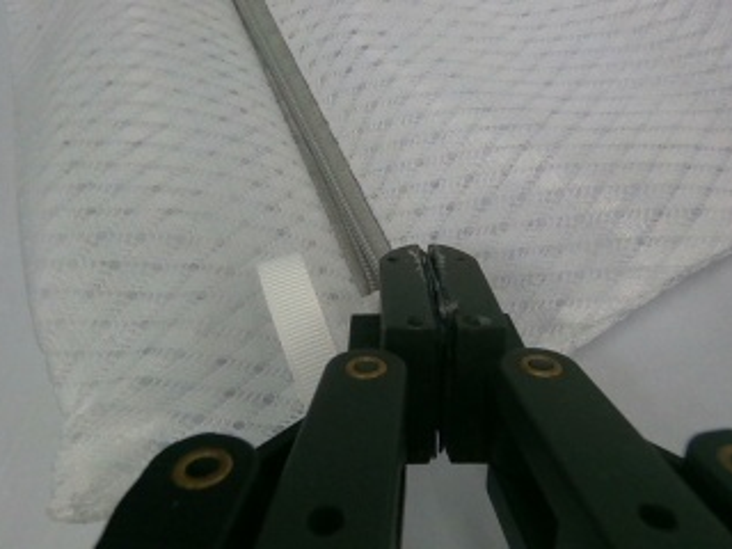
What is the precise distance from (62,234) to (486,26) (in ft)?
0.413

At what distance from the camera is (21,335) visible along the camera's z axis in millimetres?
143

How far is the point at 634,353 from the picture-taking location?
0.332 feet

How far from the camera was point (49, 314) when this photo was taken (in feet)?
0.358

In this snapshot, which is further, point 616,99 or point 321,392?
point 616,99

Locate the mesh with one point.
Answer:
(600,138)

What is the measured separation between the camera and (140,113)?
137 millimetres

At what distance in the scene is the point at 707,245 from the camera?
10.5 cm

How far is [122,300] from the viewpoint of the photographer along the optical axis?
0.106m

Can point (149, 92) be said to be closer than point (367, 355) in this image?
No

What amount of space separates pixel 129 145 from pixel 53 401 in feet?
0.226

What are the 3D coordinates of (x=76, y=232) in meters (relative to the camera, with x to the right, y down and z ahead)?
(-0.066, -0.010, 0.118)

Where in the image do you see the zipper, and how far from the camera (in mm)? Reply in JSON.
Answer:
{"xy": [312, 138], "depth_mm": 135}

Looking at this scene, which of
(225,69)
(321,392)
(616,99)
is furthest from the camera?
(225,69)

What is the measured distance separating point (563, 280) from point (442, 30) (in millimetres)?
86

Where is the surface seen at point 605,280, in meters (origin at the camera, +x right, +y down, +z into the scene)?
(0.053, 0.001, 0.107)

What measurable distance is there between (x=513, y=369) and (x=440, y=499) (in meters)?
0.048

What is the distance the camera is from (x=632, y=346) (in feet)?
0.334

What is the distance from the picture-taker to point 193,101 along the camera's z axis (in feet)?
0.456
